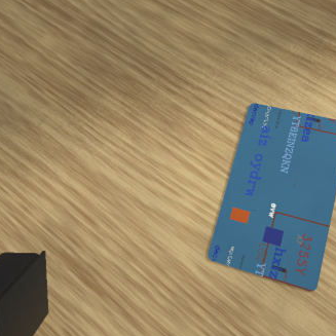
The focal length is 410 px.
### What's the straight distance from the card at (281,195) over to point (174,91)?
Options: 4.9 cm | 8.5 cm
8.5 cm

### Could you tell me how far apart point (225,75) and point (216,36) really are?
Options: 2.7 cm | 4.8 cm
2.7 cm

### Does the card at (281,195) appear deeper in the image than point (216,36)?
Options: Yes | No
No

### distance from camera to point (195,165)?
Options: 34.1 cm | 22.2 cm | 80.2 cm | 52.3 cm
22.2 cm

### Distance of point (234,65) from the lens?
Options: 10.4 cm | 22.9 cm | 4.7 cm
22.9 cm

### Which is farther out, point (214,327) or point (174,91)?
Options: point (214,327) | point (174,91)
point (174,91)

